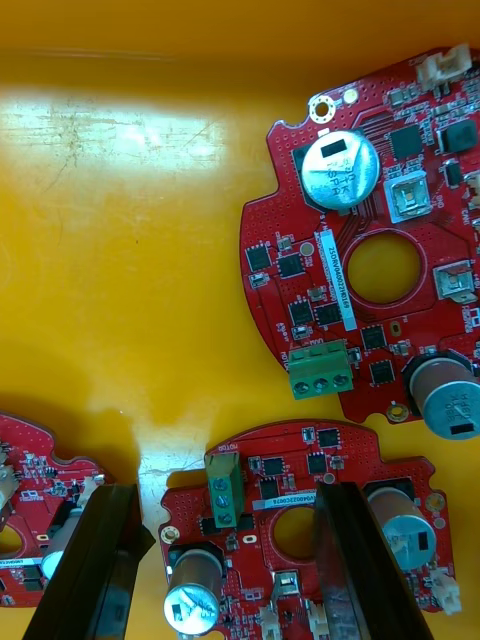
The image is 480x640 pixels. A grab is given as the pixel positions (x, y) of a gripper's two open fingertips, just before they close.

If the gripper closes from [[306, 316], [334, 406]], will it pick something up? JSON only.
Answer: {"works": true}

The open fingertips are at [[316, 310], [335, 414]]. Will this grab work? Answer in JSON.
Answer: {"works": true}

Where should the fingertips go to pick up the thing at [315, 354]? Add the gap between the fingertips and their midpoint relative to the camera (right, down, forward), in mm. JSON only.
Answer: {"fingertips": [[303, 311], [333, 412]], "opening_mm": 31, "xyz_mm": [24, 15, 109]}

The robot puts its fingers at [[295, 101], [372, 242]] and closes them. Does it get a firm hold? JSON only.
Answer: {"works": true}

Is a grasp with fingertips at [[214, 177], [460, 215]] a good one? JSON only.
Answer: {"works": true}

